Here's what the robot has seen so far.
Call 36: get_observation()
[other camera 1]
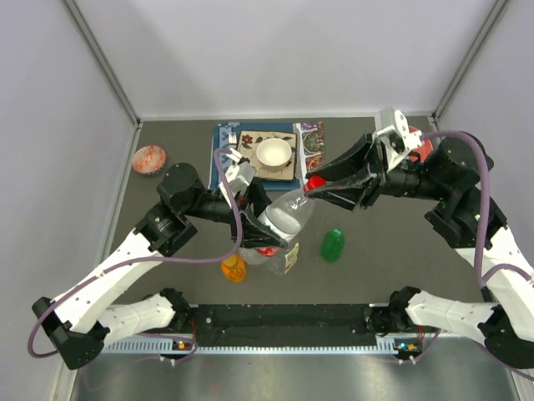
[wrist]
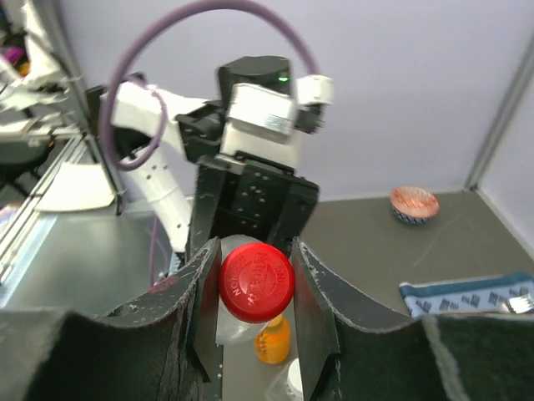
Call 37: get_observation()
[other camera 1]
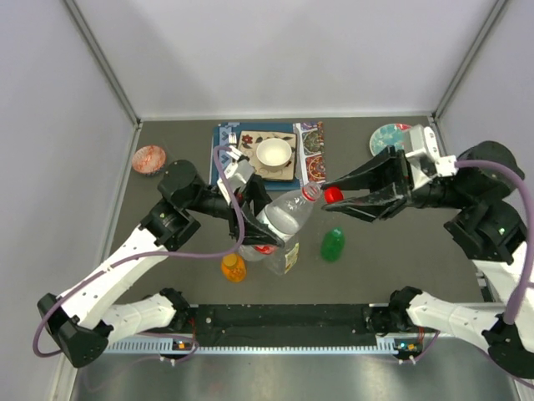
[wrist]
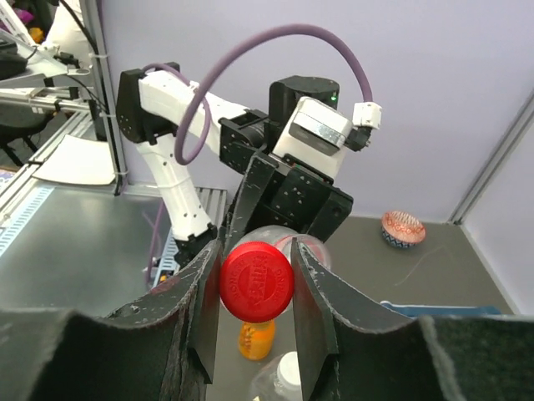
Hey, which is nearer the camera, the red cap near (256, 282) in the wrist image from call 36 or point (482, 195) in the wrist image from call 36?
The red cap near (256, 282) in the wrist image from call 36
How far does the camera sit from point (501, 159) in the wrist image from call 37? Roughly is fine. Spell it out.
Thirty-four inches
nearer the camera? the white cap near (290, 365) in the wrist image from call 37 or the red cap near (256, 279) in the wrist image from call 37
The red cap
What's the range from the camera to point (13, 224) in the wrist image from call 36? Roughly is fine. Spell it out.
Thirty-four inches
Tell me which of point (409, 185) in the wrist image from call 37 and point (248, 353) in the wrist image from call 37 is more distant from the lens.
Point (409, 185) in the wrist image from call 37
